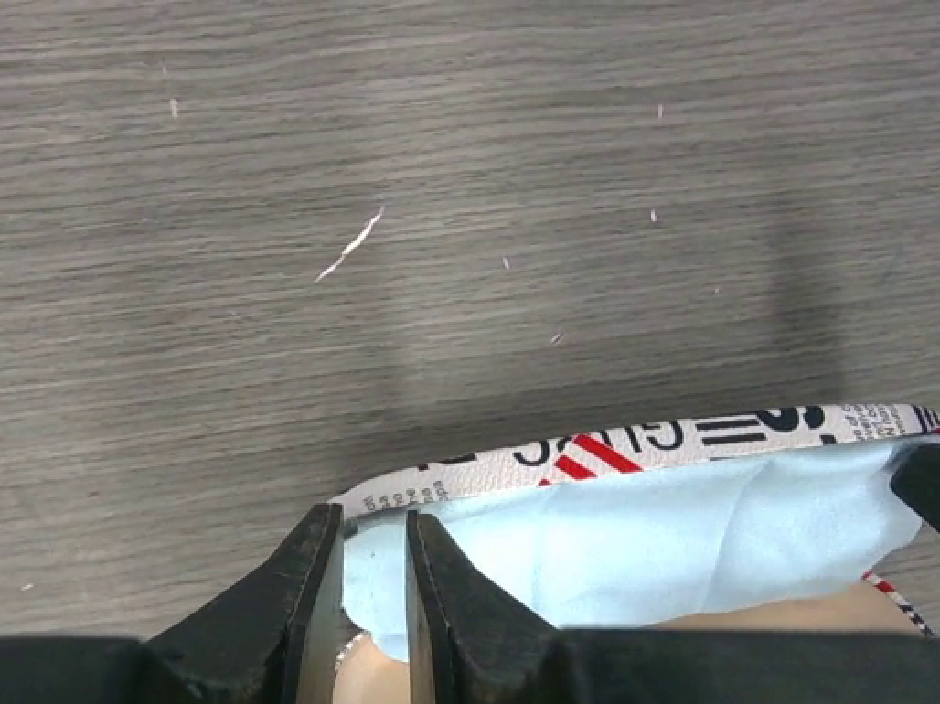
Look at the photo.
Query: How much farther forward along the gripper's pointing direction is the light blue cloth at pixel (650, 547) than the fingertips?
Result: about 0.013 m
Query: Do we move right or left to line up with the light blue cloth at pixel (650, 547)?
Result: right
